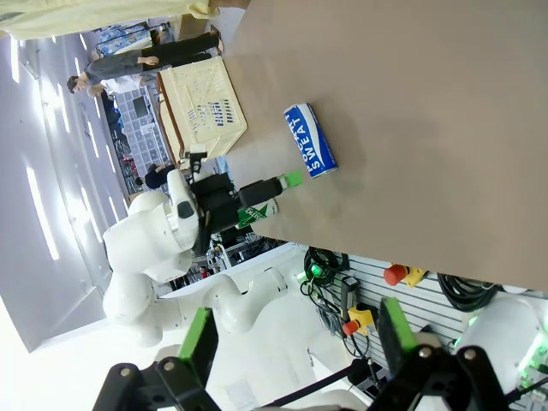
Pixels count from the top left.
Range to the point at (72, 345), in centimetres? Looks like 144.7cm.
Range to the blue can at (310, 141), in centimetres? Looks like 51.2cm.
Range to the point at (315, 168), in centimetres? Looks like 51.8cm.
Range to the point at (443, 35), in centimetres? Looks like 25.1cm.
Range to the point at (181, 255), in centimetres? Looks like 49.5cm.
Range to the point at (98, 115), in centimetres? Looks like 428.2cm.
